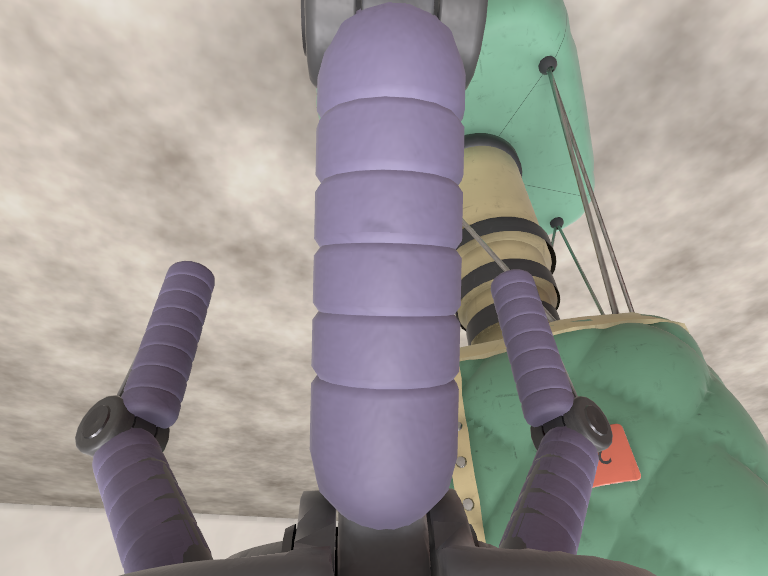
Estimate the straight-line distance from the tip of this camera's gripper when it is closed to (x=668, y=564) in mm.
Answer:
334

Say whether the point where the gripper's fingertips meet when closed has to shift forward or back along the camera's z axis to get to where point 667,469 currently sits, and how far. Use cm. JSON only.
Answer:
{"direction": "forward", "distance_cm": 21.0}

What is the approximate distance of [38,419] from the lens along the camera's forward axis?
1.994 m

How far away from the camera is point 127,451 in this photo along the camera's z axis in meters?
0.103

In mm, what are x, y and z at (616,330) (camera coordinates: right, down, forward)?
(206, 38, 421)

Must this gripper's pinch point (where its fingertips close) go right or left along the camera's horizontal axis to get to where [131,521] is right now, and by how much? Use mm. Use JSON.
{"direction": "left", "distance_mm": 41}

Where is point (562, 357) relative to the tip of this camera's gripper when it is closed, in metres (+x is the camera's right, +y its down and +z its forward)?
(0.164, 0.084, 0.292)

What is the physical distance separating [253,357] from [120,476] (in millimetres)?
1662

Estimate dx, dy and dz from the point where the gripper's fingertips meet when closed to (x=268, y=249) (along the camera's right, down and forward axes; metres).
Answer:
(-0.307, -0.082, 1.160)

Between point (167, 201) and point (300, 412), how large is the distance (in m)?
1.169

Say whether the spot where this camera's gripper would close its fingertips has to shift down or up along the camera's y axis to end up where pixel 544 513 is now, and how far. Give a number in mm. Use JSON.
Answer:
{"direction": "down", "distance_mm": 68}

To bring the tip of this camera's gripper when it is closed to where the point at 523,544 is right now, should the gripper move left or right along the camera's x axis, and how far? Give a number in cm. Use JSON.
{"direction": "right", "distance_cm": 3.3}

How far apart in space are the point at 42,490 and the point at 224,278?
2.243m

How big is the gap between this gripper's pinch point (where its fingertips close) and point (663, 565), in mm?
332

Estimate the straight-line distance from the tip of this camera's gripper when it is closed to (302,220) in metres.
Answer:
1.115

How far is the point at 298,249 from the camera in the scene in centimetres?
129.4

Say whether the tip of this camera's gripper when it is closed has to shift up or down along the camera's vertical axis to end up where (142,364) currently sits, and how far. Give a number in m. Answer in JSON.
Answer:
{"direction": "down", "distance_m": 0.042}

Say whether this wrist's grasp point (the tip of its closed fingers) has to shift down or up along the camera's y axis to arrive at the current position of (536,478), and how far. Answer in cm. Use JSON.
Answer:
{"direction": "down", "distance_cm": 6.5}

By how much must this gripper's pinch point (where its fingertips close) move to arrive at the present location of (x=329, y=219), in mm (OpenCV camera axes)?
(2, 17, -88)

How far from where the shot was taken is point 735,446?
34.4cm
